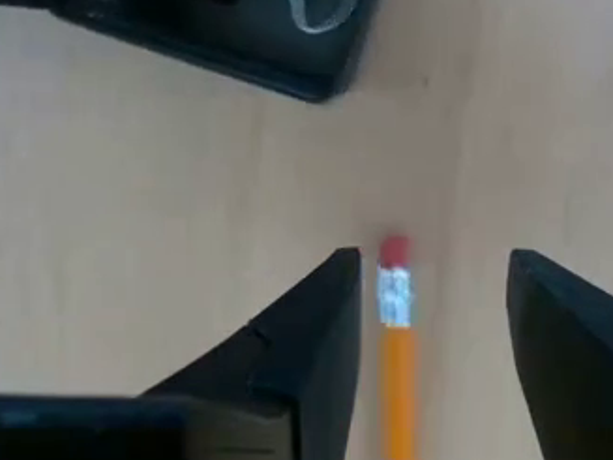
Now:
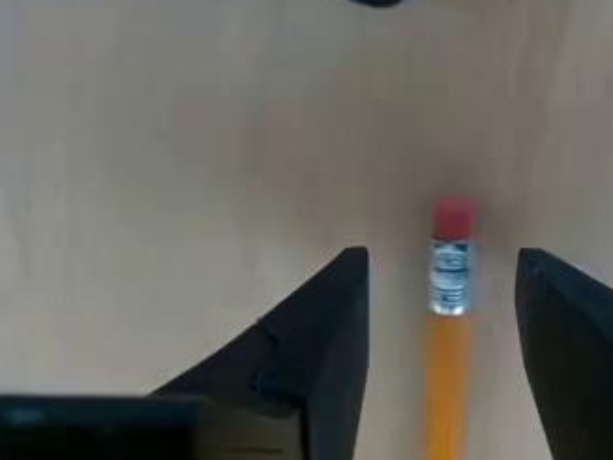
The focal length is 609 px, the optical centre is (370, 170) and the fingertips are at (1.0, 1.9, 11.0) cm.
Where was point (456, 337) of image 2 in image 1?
[405, 347]
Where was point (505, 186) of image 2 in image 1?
[429, 223]
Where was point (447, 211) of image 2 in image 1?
[389, 242]
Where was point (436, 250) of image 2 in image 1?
[384, 272]
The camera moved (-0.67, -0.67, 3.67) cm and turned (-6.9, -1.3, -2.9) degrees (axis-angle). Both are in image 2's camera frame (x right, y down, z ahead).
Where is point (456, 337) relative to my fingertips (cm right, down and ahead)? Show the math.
Same point in image 1: (405, 347)
Lens distortion: small
Corrected for the turn = (405, 347) rotated by (6.9, 1.3, 2.9) degrees = (411, 272)
Shift in y = 272 - 337 = -65 px
Pixels from centre = 272 - 170 = 102 px
Depth = (focal length * move down - pixels from centre * move ahead) / shift = (609 * (-0.67) - 102 * 3.67) / (-65) = (-408.03 - 374.34) / (-65) = -782.37 / (-65) = 12.0 cm
Right of the camera = (x - centre x) * depth / focal length = (456 - 370) * 12.0 / 609 = 1.7 cm
Down from the camera = (y - centre y) * depth / focal length = (337 - 170) * 12.0 / 609 = 3.3 cm
From the fingertips = (right, down, depth) - fingertips = (1.7, 3.3, 12.0) - (1.0, 1.9, 11.0) = (0.7, 1.4, 1.0) cm
If I closed now, would that point be between the fingertips? maybe
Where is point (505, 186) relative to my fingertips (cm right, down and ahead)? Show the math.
Same point in image 1: (429, 223)
Lens distortion: small
Corrected for the turn = (429, 223) rotated by (6.9, 1.3, 2.9) degrees = (442, 153)
Shift in x = 442 - 505 = -63 px
Pixels from centre = 442 - 370 = 72 px
Depth = (focal length * move right - pixels from centre * move ahead) / shift = (609 * (-0.67) - 72 * 3.67) / (-63) = (-408.03 - 264.24) / (-63) = -672.27 / (-63) = 10.7 cm
Right of the camera = (x - centre x) * depth / focal length = (505 - 370) * 10.7 / 609 = 2.4 cm
Down from the camera = (y - centre y) * depth / focal length = (186 - 170) * 10.7 / 609 = 0.3 cm
From the fingertips = (right, down, depth) - fingertips = (2.4, 0.3, 10.7) - (1.0, 1.9, 11.0) = (1.4, -1.6, -0.3) cm
If I closed now, would that point be between the fingertips? maybe
